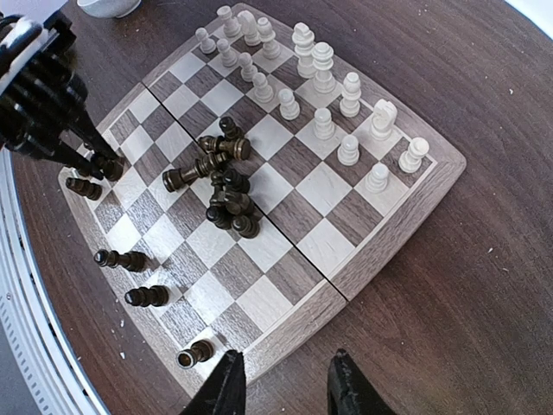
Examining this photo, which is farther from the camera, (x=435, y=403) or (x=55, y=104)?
(x=435, y=403)

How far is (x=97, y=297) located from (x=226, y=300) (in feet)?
0.510

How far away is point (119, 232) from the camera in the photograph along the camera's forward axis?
231mm

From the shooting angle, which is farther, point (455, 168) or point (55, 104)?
point (455, 168)

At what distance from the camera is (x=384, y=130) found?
19.8 cm

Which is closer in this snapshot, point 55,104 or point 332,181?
point 55,104

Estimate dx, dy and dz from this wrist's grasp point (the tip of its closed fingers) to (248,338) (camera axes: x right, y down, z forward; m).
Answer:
(-0.025, 0.040, 0.102)

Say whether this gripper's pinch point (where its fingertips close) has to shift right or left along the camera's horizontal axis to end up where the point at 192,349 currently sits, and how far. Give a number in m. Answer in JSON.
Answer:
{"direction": "left", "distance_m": 0.063}

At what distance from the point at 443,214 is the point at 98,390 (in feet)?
1.233

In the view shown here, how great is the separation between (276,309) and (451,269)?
5.58 inches

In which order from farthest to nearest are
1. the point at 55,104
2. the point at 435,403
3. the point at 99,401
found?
the point at 99,401, the point at 435,403, the point at 55,104

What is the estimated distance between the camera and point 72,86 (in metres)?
0.078

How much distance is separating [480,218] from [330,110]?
0.157m

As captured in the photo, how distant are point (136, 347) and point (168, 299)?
7.8cm

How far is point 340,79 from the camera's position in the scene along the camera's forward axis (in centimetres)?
23.0

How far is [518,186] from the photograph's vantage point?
0.208m

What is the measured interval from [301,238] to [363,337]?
3.65 inches

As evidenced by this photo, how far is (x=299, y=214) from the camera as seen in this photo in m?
0.208

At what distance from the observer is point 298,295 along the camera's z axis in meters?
0.195

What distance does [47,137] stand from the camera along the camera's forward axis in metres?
0.077

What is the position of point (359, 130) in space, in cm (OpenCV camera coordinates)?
(6.1, -5.8, 21.7)

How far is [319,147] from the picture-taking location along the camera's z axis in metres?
0.218

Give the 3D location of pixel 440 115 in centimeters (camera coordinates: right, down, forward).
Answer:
(14.6, -8.2, 23.5)

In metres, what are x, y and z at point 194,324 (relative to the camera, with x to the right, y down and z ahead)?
(-0.065, 0.090, 0.202)

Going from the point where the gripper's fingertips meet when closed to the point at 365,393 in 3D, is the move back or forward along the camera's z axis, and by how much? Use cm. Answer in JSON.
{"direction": "back", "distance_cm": 2.9}

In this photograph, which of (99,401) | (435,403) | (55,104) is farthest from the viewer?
(99,401)

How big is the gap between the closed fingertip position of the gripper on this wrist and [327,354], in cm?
13.3
